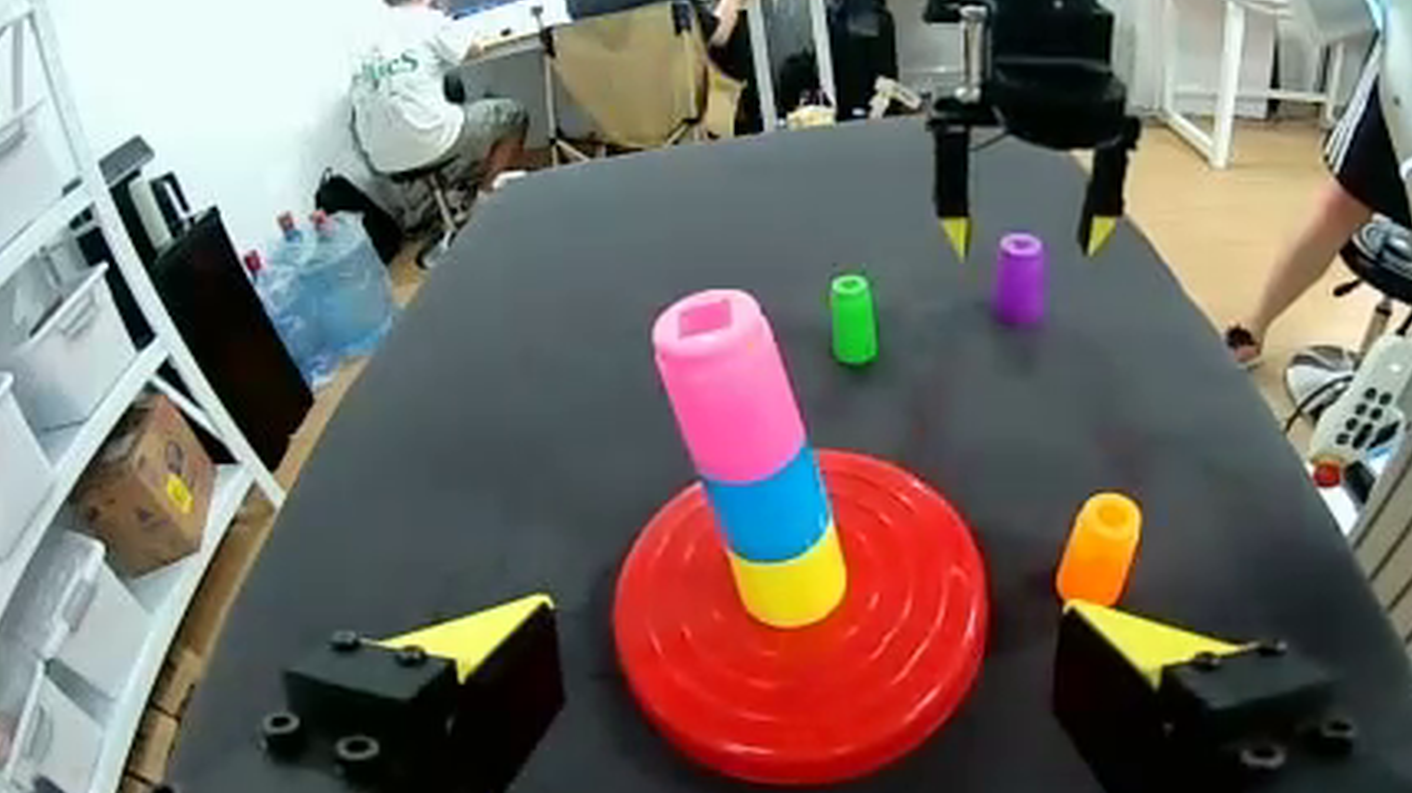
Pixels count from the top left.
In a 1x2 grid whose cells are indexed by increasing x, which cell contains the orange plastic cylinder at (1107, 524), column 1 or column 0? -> column 1
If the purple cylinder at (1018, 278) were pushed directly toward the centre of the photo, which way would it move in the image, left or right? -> left
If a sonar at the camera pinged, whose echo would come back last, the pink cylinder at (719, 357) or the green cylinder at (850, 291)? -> the green cylinder
